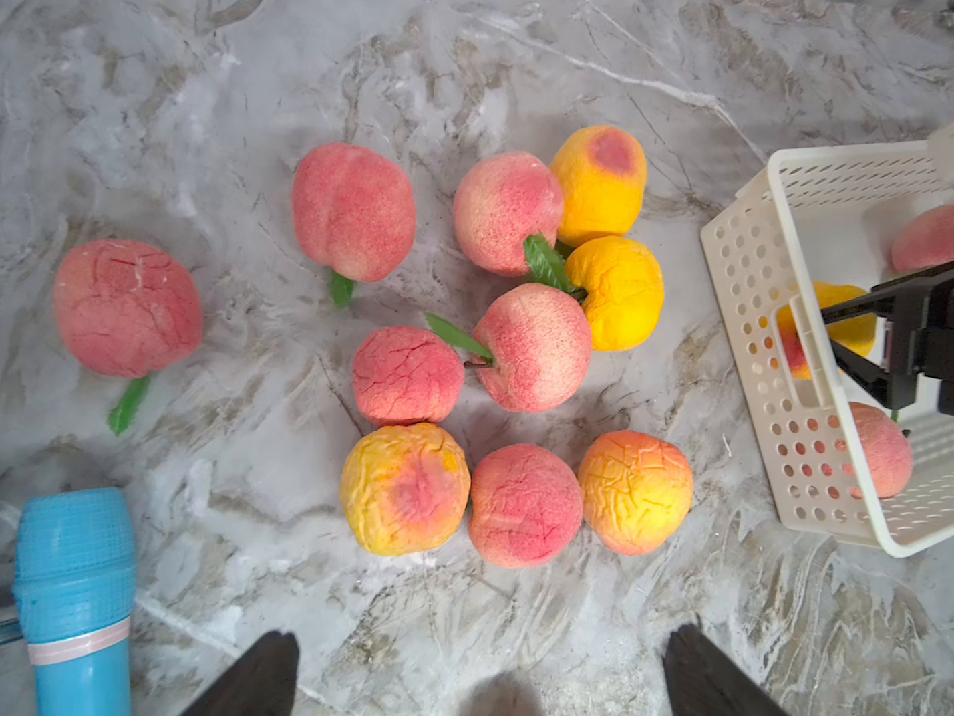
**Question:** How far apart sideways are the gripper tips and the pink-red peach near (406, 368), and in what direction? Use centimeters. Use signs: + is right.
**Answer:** -4.0

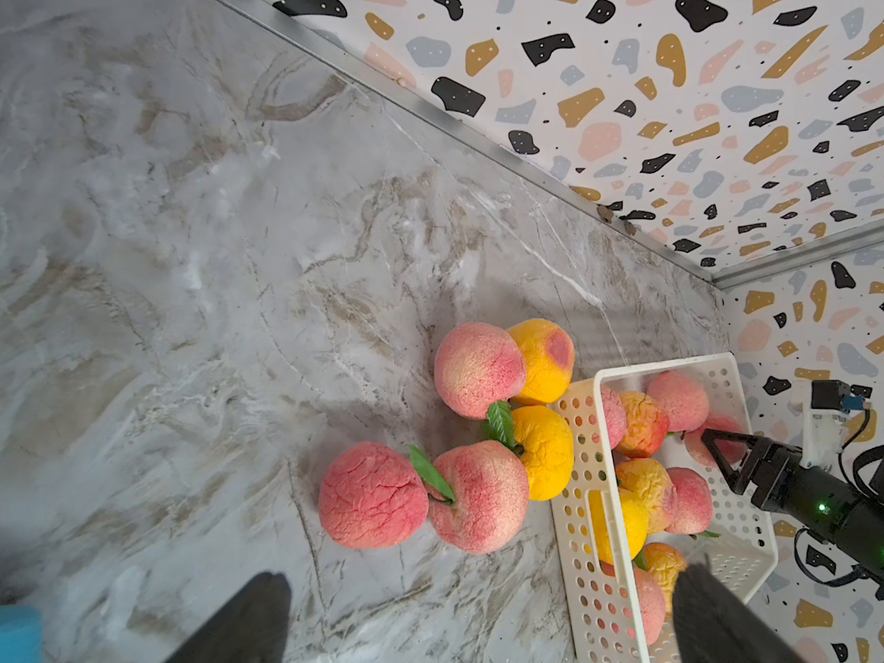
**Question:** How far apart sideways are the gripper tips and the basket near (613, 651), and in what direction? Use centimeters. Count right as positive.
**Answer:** 10.8

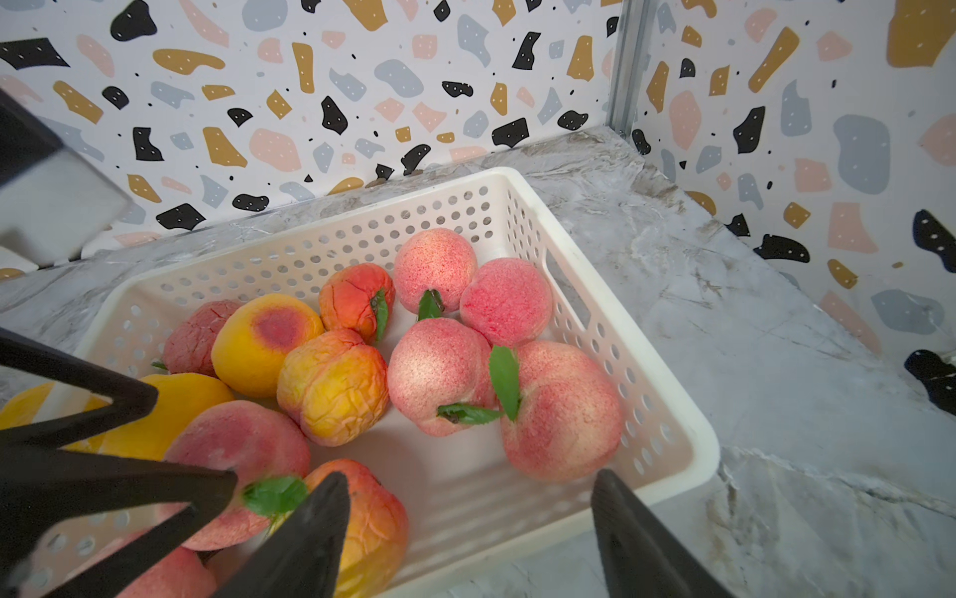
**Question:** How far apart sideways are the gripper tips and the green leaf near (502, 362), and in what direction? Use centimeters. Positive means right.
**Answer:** 1.5

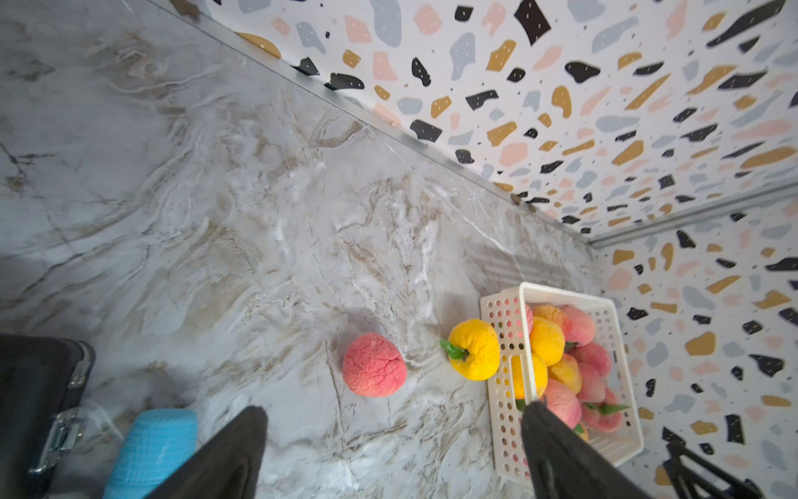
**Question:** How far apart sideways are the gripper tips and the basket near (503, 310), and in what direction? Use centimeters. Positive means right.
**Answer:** 16.0

